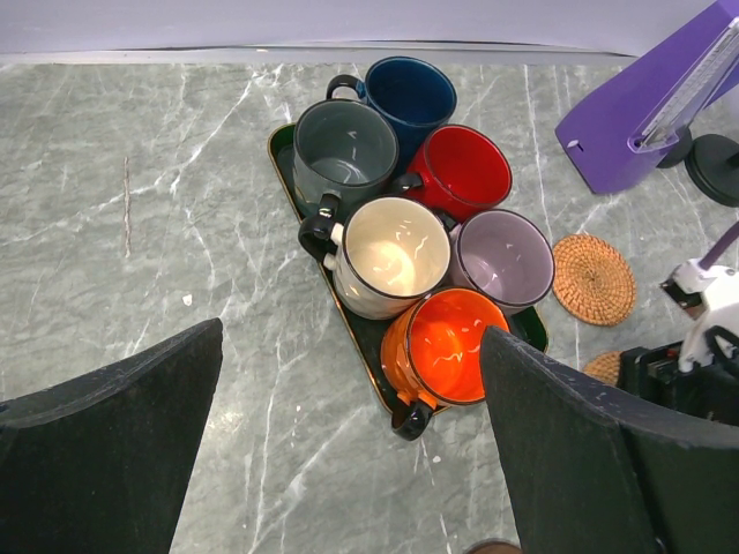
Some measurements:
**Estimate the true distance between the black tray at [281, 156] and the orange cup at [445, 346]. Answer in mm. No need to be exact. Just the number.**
250

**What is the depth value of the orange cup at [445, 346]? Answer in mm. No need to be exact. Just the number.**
409

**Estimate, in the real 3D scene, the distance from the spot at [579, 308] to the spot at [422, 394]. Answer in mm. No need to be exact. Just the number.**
238

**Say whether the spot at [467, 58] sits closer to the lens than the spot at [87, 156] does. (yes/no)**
No

